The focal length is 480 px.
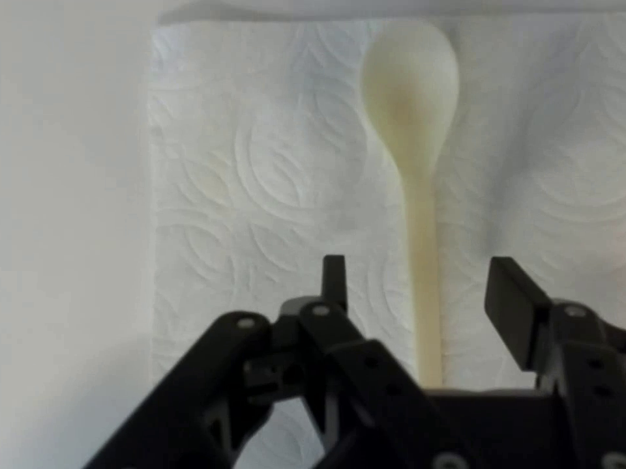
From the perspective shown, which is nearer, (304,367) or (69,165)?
(304,367)

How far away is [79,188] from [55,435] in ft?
0.343

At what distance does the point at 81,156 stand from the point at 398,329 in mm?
144

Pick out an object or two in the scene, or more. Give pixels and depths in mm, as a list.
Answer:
- paper towel [286, 143]: 186 mm
- plastic spoon [419, 202]: 179 mm

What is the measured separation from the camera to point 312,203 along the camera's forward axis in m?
0.186

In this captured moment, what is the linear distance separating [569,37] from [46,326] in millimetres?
234

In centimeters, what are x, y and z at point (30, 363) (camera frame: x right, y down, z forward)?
(-11.8, 5.4, 20.5)

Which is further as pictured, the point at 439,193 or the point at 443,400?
the point at 439,193

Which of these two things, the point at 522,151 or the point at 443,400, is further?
the point at 522,151

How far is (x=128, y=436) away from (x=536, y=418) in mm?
74

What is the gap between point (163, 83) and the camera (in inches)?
7.48

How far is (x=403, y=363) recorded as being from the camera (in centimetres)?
18.6

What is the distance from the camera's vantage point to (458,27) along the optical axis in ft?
0.578

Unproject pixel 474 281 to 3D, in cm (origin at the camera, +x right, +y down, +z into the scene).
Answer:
(6.2, 1.8, 18.1)

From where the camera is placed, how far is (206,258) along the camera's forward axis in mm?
192

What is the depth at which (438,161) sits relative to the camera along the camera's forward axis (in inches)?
7.09

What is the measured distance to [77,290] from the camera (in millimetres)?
200

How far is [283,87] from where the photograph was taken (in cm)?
18.5
